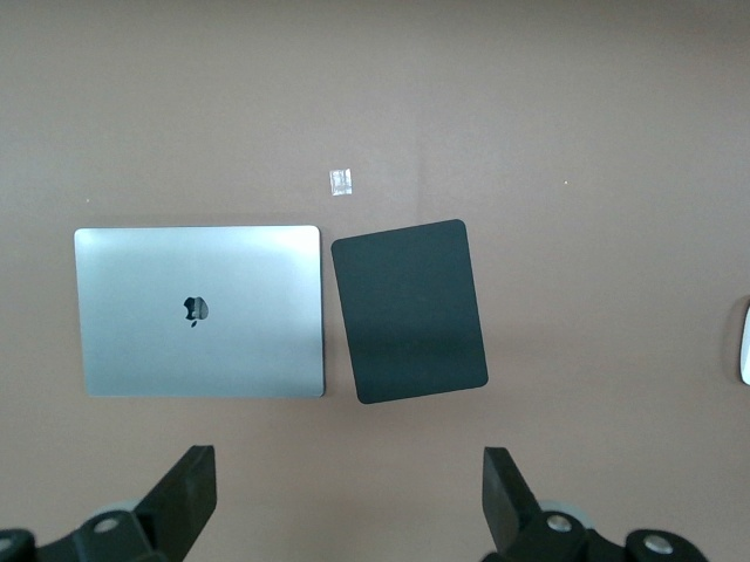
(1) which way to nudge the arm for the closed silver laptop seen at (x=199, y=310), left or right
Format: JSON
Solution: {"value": "left"}
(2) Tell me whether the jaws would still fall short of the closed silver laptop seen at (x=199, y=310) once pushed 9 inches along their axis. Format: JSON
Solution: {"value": true}
